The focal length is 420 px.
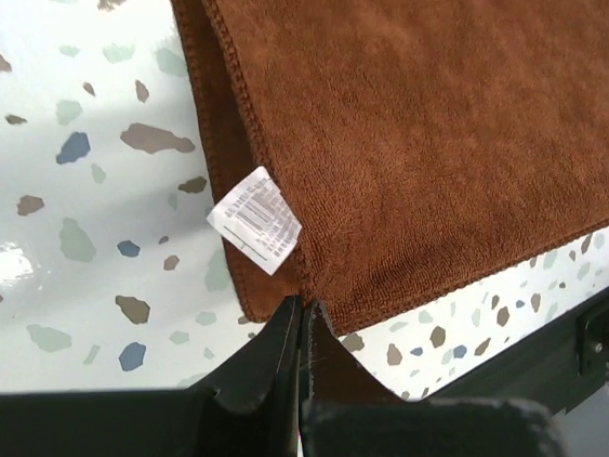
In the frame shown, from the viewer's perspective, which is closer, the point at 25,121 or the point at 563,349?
the point at 25,121

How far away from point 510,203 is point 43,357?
230 millimetres

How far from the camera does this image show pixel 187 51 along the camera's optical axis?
18.7 cm

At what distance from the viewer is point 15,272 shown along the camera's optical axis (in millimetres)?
183

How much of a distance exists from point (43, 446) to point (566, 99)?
29.5 cm

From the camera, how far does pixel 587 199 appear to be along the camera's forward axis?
8.52 inches

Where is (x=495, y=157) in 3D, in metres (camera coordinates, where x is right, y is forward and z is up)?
(0.097, 0.209, 0.036)

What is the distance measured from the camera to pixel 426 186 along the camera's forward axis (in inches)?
7.30

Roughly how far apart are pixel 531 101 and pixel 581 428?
0.405 meters

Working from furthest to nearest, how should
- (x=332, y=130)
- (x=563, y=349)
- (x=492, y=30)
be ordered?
(x=563, y=349)
(x=492, y=30)
(x=332, y=130)

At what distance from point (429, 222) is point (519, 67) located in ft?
0.433

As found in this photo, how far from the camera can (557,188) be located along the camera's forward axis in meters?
0.213

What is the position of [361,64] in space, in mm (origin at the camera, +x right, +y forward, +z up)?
(27, 197, 77)

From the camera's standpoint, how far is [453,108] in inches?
8.31

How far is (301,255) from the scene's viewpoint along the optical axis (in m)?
0.146

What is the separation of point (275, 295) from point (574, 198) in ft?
0.546

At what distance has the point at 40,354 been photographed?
0.196 metres

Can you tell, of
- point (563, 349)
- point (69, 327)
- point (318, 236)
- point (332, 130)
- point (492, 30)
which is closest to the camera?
point (318, 236)

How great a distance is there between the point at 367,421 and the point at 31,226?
0.192 m

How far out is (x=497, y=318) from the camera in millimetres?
336

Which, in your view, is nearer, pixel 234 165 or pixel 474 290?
pixel 234 165

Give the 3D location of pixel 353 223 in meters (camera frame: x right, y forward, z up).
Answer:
(0.019, 0.161, 0.002)

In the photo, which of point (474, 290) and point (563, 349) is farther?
point (563, 349)
